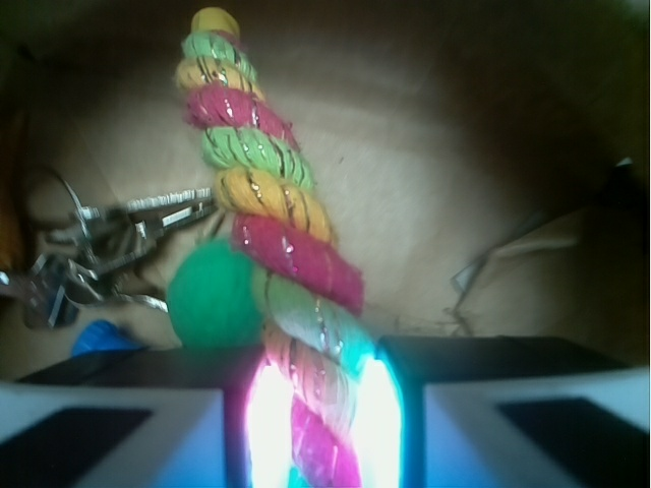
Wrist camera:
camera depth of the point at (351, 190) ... 13 centimetres
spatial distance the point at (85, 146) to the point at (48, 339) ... 8 centimetres
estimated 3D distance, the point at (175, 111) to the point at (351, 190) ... 8 centimetres
